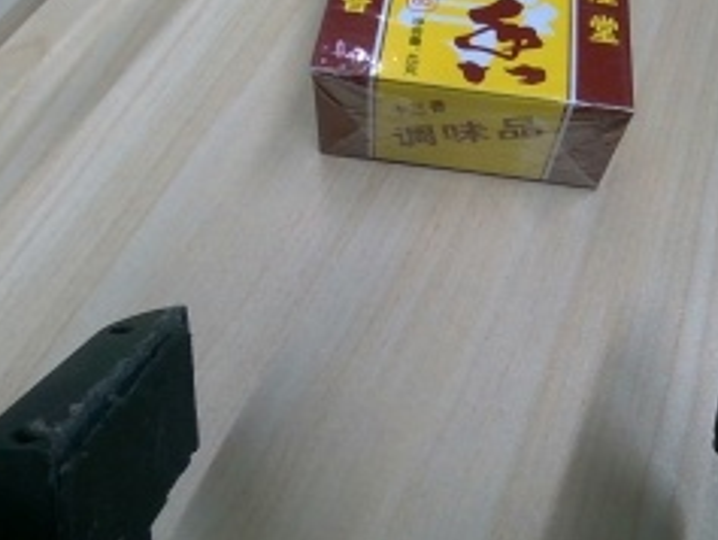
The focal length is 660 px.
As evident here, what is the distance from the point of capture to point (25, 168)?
0.463 ft

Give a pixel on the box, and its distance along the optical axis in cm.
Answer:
(477, 50), 12.2 cm

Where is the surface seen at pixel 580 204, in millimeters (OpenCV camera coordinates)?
(46, -14, 135)

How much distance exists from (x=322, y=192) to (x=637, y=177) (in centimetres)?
6.7

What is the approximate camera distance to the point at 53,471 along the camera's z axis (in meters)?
0.061

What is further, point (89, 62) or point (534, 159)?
point (89, 62)

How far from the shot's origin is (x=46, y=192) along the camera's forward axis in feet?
0.454

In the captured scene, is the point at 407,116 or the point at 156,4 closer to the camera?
the point at 407,116

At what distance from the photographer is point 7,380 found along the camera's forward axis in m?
0.119

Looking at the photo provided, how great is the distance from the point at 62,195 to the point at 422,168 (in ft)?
0.242

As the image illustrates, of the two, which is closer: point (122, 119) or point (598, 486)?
point (598, 486)

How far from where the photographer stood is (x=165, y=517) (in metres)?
0.107

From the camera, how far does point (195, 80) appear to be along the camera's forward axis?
0.153 m

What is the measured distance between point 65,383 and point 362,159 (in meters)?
0.085

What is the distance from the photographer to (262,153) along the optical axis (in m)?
0.143

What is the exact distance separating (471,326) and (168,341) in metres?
0.060

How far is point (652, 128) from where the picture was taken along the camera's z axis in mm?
145

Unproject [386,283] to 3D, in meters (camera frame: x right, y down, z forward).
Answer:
(0.005, 0.003, 0.127)
